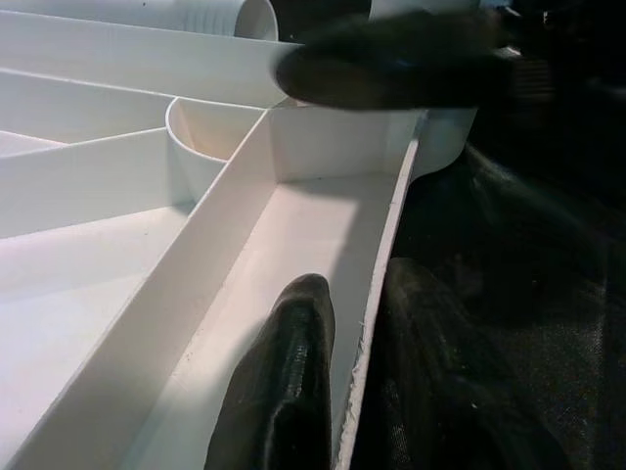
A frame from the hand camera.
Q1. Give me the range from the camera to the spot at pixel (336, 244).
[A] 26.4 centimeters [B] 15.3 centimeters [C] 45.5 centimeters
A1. [B] 15.3 centimeters

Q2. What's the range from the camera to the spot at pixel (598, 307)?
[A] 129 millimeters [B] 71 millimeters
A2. [A] 129 millimeters

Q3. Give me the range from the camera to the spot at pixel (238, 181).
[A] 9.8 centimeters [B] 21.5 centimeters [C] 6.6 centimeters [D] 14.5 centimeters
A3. [D] 14.5 centimeters

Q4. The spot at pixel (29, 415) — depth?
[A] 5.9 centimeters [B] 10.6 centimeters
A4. [B] 10.6 centimeters

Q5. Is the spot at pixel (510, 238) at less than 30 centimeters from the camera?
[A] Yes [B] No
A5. [A] Yes

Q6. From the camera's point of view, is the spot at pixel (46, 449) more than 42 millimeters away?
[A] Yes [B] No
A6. [A] Yes

